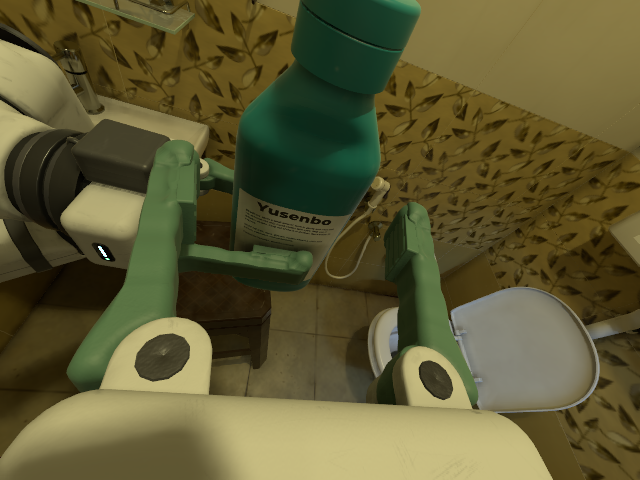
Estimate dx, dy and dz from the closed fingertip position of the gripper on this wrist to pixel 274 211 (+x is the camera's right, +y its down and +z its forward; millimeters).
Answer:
(-17, 6, 9)

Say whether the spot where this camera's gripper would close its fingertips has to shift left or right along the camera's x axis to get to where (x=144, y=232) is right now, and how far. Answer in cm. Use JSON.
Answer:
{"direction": "left", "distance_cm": 4.4}

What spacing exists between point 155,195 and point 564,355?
42.33 inches

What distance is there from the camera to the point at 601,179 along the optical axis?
2.644ft

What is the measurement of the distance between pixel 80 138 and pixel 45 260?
0.280 m

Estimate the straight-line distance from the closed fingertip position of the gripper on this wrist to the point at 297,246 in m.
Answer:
0.045

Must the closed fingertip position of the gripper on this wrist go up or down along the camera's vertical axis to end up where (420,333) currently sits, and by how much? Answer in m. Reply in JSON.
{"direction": "down", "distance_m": 0.052}

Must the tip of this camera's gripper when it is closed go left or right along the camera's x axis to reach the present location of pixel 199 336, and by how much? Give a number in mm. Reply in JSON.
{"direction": "left", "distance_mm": 18}

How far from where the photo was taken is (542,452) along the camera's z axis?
815 millimetres

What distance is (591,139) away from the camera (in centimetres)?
72.2

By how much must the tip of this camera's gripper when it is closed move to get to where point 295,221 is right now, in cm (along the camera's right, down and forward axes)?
(-0.6, 1.1, 1.5)

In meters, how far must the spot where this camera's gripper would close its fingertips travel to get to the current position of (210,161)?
0.106

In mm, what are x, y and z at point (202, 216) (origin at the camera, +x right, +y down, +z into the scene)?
(-469, -94, 1015)

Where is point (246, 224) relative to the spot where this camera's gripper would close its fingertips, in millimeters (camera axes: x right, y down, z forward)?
(-37, 13, 23)

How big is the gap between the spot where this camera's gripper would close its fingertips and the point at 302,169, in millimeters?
18

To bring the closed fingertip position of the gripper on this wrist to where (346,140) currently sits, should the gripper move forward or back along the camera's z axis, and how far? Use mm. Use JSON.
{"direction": "back", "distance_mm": 22}

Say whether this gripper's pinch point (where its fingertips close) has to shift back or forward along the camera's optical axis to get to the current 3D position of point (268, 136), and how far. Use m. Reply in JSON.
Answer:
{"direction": "back", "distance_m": 0.023}

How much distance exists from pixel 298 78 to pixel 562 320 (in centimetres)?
105.1

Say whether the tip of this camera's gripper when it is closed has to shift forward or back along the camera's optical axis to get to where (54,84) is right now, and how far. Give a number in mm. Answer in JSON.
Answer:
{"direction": "forward", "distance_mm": 42}

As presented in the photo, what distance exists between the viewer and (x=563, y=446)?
769 millimetres
